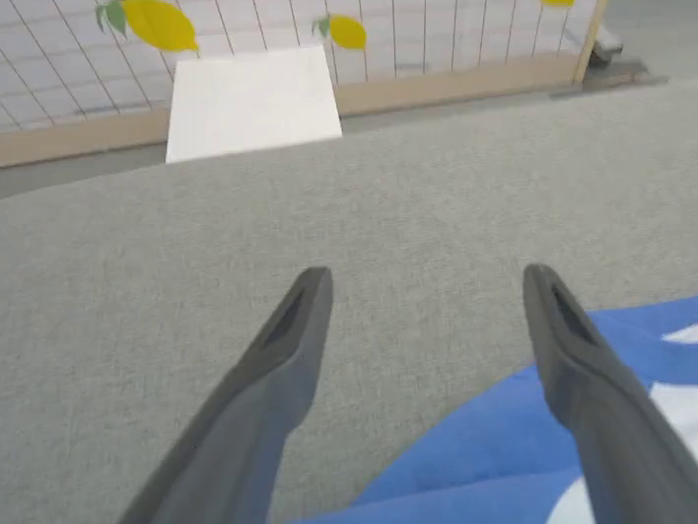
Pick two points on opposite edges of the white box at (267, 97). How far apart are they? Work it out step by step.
True span ≈ 22.2 cm
Endpoints: (170, 112), (332, 88)
Span in the image = sqrt((332 - 170)^2 + (112 - 88)^2) = 164 px
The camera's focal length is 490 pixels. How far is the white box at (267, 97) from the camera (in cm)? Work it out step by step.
Distance = focal length * true span / span in the image = 490 * 22.2 / 164 = 66.3 cm
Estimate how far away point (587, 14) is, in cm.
80.6
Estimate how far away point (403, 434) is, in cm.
18.9
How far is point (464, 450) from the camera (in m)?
0.178
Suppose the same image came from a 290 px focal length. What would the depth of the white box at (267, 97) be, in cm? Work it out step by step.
Distance = focal length * true span / span in the image = 290 * 22.2 / 164 = 39.3 cm
